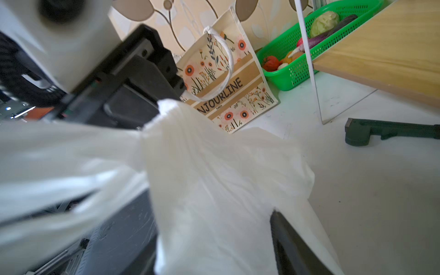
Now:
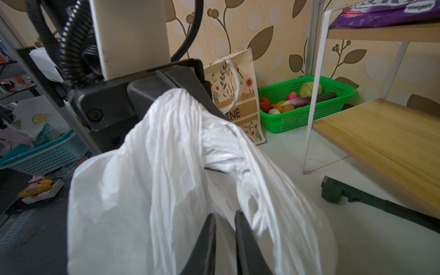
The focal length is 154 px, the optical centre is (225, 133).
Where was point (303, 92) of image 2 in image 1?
[314, 31]
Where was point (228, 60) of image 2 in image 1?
[210, 29]
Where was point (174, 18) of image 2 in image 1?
[153, 10]
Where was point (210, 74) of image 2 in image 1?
[198, 53]
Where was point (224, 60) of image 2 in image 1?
[206, 32]
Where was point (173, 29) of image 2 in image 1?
[156, 22]
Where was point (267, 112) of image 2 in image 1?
[276, 70]
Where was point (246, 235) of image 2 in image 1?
moved
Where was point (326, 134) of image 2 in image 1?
[329, 68]
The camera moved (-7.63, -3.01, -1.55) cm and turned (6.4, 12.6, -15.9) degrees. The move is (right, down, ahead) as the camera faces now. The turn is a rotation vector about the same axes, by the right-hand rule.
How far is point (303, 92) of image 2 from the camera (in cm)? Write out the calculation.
In image 1: (314, 31)
Lens distortion: small, but non-square pixels can throw off triangulation
Depth by eye ≈ 70.0 cm
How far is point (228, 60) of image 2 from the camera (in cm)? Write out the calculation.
In image 1: (210, 29)
Lens distortion: small, but non-square pixels can throw off triangulation
Depth by eye ≈ 44.3 cm
